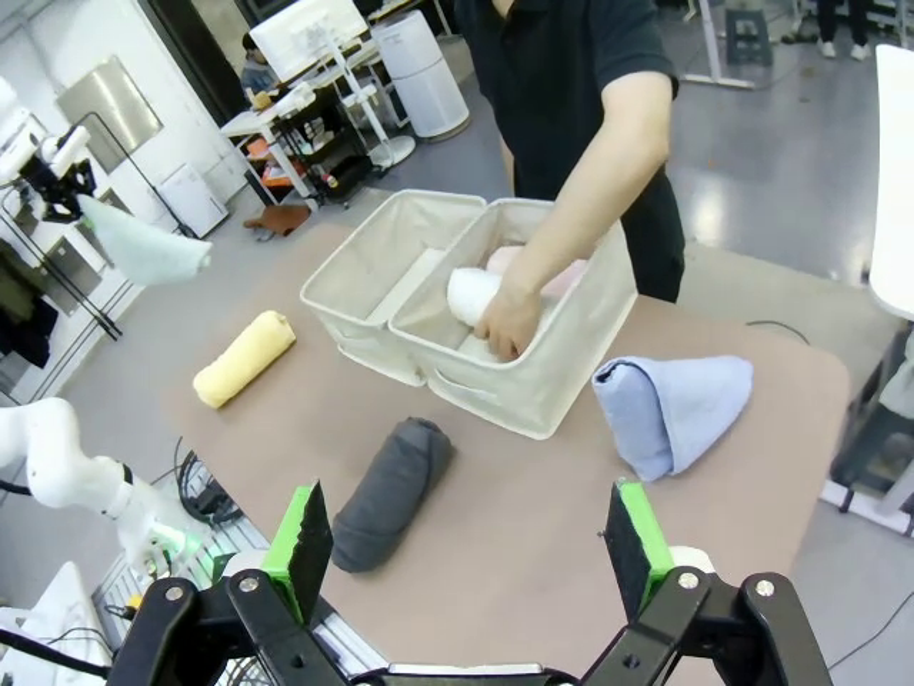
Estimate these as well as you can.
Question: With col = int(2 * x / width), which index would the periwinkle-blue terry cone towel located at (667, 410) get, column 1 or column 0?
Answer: column 1

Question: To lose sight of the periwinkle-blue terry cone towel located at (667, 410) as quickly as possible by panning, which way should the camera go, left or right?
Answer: left

